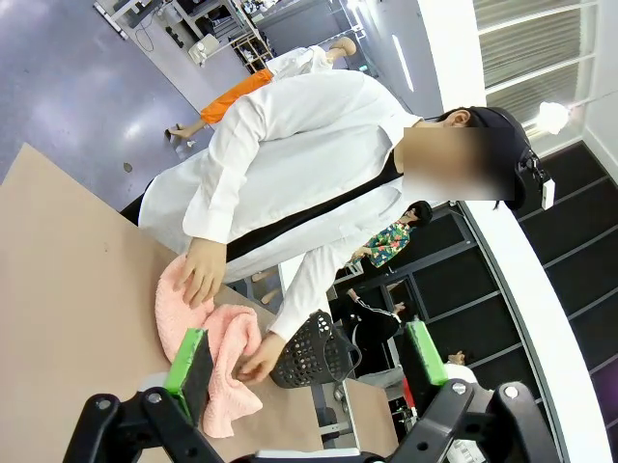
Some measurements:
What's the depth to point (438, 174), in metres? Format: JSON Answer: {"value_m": 0.690}
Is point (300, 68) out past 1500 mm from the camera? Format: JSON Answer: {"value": true}
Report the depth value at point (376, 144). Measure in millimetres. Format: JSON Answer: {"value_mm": 742}
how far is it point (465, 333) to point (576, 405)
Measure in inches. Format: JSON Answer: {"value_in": 72.4}
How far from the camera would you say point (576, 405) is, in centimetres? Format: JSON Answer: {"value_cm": 289.5}
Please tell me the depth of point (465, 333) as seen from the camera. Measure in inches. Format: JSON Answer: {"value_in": 163.4}
